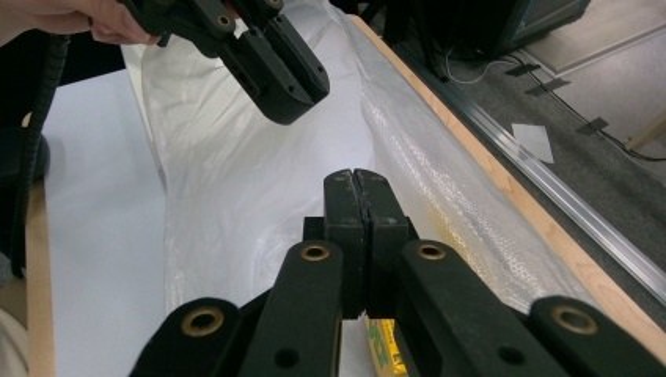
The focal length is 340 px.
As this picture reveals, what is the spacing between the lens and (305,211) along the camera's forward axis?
41.1 cm

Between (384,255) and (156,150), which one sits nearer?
(384,255)

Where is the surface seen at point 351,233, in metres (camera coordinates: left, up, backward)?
(-0.004, -0.011, -0.081)

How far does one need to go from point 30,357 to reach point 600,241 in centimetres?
142.0

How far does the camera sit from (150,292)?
1.210 ft

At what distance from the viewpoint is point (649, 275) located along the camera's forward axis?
1055mm

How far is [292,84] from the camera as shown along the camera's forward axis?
147 millimetres

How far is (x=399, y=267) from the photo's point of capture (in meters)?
0.07

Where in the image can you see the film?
(236, 195)

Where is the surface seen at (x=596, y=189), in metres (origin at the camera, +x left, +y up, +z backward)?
(-0.952, -0.004, -1.222)

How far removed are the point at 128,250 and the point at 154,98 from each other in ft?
0.76

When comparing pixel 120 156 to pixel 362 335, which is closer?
pixel 362 335

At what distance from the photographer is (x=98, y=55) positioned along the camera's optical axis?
61.4 centimetres

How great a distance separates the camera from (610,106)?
56.95 inches

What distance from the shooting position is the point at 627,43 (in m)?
1.67

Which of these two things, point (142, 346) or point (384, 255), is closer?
point (384, 255)

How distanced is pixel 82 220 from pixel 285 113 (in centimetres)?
40.1

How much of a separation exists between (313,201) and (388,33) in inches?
56.96
